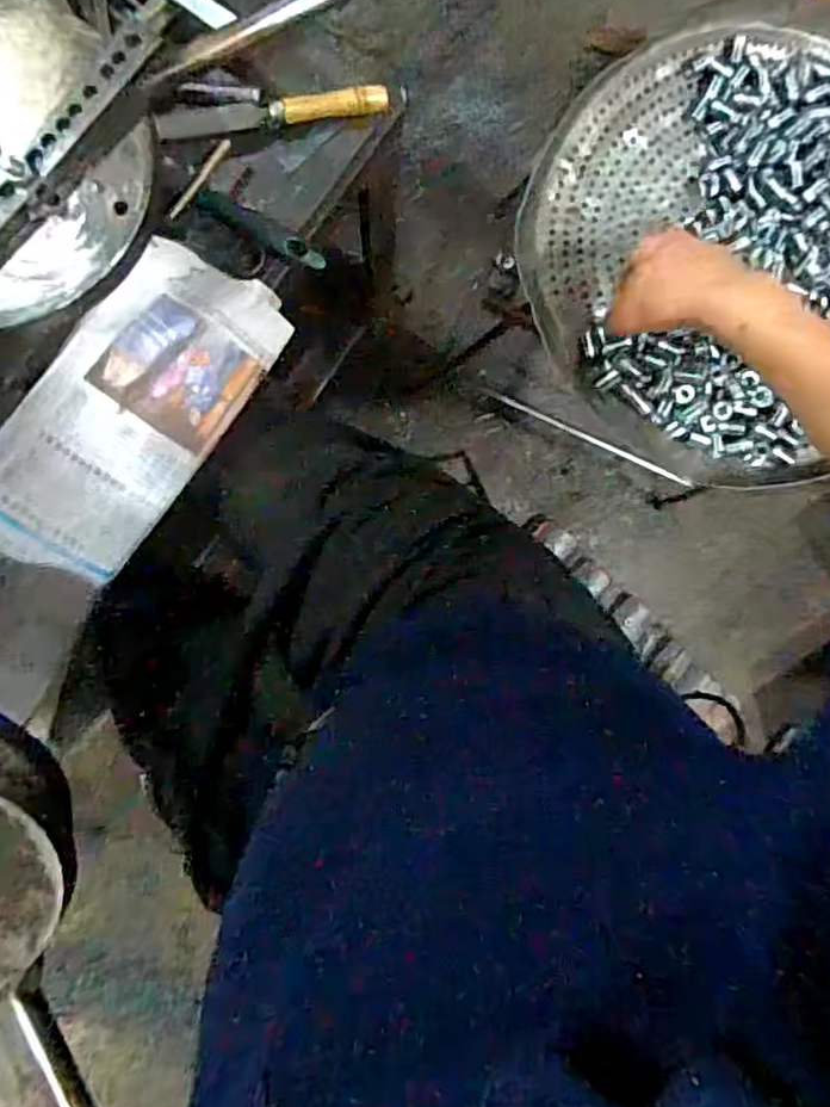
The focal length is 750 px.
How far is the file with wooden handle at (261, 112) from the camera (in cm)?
54.5
